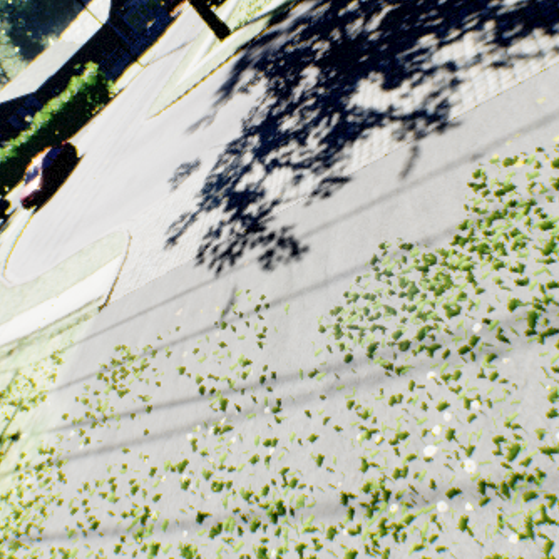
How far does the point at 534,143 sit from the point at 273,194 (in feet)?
14.8

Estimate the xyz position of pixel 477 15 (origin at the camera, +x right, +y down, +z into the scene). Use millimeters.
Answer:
(3132, -4202, 8221)

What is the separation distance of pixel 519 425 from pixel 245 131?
10.1 m

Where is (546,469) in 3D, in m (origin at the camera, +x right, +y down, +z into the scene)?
(1.73, 1.22, 3.65)

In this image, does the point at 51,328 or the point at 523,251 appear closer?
the point at 523,251

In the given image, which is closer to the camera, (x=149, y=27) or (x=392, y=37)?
(x=392, y=37)

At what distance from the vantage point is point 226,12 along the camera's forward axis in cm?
2859

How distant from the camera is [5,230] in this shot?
106 ft

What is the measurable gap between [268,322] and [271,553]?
2.84m

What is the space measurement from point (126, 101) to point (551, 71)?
3214cm

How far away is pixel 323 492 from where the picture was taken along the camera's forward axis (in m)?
4.71

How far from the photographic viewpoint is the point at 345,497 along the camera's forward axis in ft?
14.8

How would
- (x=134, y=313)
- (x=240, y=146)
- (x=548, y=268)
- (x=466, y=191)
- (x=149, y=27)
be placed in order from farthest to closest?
(x=149, y=27)
(x=240, y=146)
(x=134, y=313)
(x=466, y=191)
(x=548, y=268)

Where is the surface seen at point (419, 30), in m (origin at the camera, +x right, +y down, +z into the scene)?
(2.52, -4.54, 9.42)

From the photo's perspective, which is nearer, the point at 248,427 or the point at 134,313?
the point at 248,427

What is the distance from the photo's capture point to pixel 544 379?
13.2 feet

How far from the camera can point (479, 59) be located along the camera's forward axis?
7.33 metres

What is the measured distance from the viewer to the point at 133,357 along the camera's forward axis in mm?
8754

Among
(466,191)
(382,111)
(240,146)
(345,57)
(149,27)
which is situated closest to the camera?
(466,191)

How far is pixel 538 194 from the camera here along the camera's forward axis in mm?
5143

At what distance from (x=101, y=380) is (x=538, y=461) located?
7.22m

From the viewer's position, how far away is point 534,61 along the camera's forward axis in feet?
21.3

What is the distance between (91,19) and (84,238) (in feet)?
154
